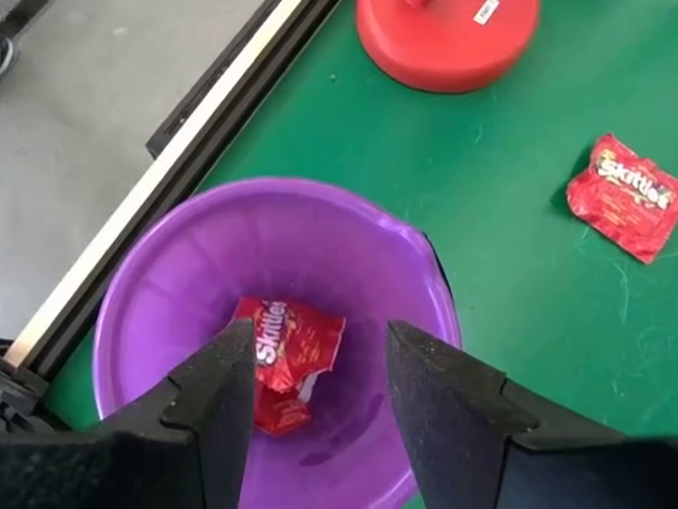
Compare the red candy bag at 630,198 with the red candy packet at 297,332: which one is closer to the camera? the red candy packet
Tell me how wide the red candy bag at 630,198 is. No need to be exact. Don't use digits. eight centimetres
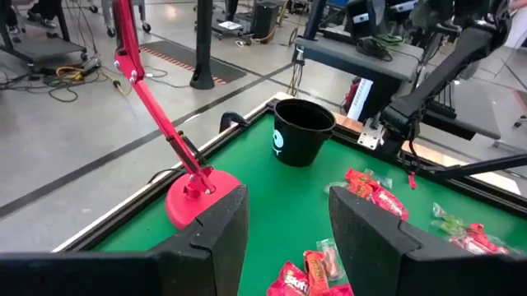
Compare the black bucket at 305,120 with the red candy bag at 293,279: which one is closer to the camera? the red candy bag
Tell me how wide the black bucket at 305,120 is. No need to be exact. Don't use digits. twelve centimetres
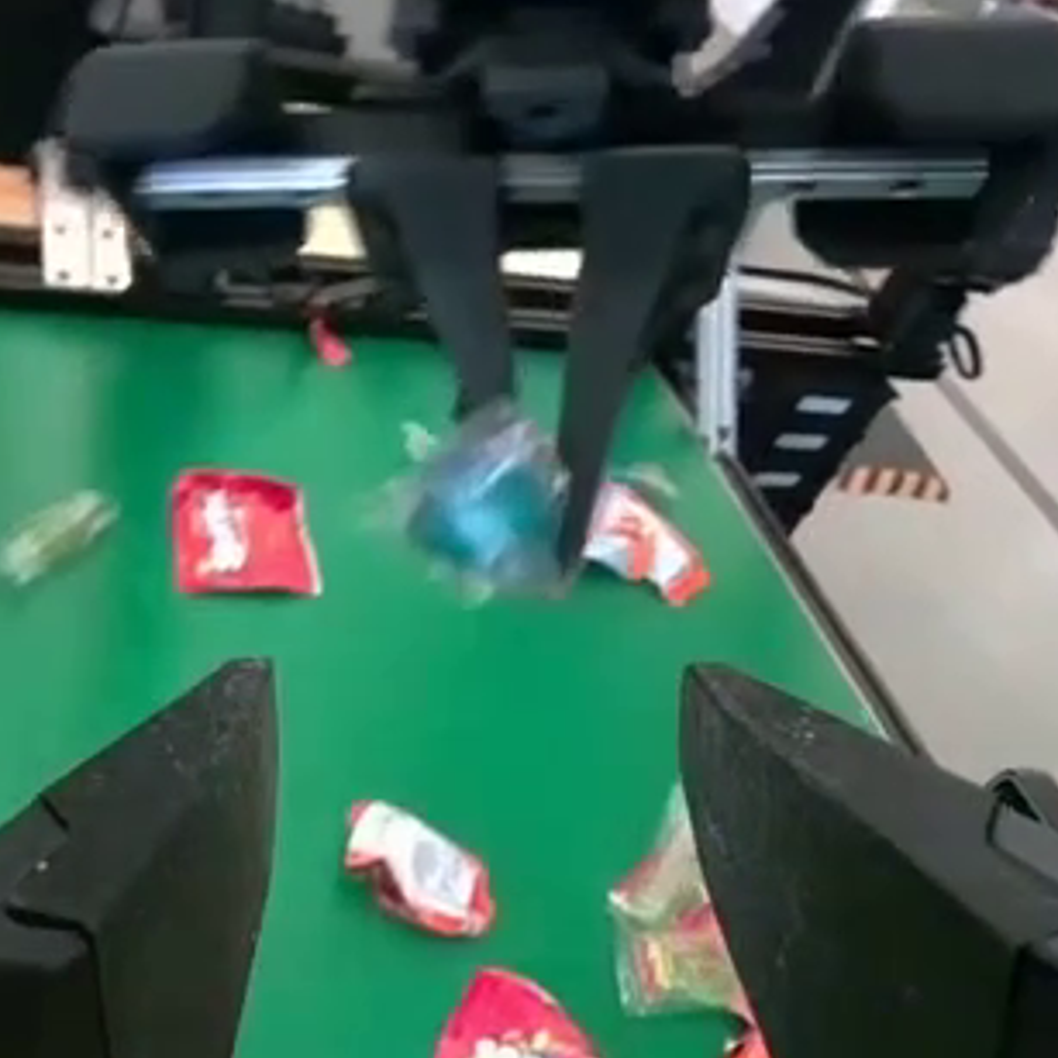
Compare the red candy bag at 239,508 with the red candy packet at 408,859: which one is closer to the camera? the red candy packet
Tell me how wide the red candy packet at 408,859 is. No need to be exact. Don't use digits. four centimetres
